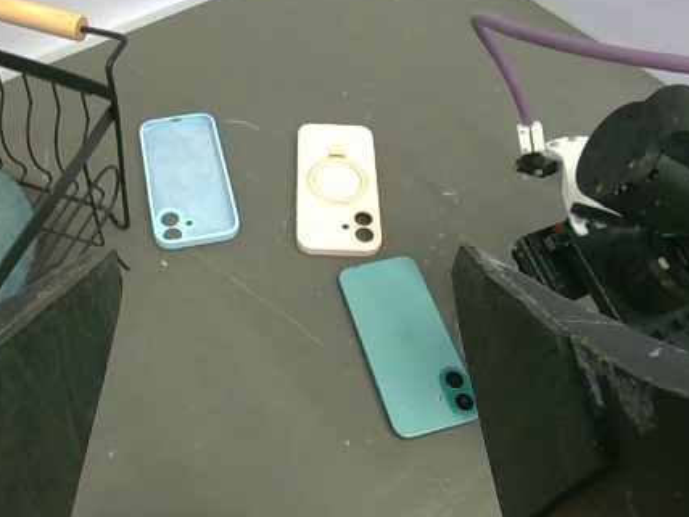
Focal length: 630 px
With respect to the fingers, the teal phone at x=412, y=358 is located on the right.
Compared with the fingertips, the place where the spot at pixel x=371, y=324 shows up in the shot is lower.
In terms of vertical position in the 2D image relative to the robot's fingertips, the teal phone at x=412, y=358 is further down.
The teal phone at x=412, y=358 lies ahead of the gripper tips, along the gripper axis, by 13 cm.
